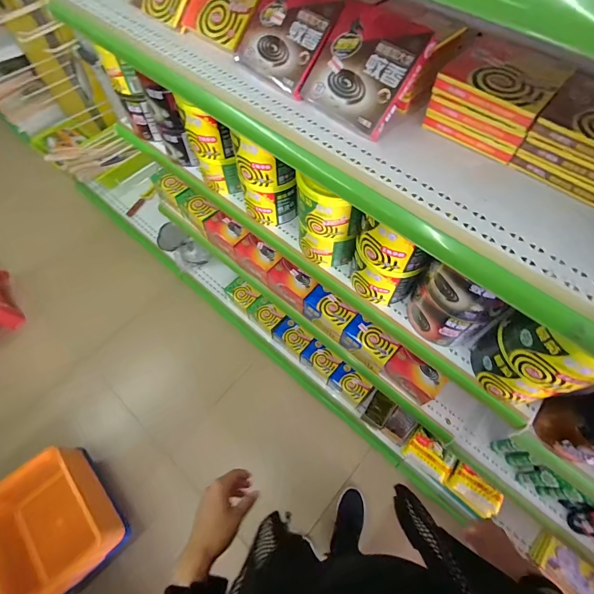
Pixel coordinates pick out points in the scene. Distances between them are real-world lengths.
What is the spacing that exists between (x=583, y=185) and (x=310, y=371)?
3.767ft

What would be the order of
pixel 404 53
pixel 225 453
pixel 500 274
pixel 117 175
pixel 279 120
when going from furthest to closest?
pixel 117 175 > pixel 225 453 > pixel 279 120 > pixel 404 53 > pixel 500 274

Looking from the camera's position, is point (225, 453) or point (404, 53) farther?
point (225, 453)

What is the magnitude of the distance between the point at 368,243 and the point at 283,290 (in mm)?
495

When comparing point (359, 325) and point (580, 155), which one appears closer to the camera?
point (580, 155)

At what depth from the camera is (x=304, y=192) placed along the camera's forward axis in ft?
1.921

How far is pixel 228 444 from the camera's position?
5.265 ft

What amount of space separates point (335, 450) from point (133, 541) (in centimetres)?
89.4

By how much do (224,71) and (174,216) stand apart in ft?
2.586

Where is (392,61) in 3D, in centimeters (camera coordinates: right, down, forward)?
(12.8, -31.6, 45.7)

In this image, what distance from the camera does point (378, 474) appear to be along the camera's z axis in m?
1.523

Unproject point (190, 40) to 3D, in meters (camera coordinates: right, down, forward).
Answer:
(-0.195, -0.471, 0.624)

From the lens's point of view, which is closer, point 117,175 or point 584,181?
point 584,181

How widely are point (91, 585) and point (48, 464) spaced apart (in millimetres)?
455

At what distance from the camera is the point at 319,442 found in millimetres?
1634

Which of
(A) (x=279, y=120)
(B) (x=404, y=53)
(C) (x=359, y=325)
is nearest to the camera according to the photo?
(B) (x=404, y=53)

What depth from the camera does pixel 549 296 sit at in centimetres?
38.2

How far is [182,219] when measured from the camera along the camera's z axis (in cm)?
126.5

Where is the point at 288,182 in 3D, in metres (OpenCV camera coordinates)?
(-0.017, -0.233, 0.692)

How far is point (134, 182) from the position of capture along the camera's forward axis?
1878mm

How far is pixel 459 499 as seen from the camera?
1.204m

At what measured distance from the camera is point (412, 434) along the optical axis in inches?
49.85

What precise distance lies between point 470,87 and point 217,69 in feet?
1.344
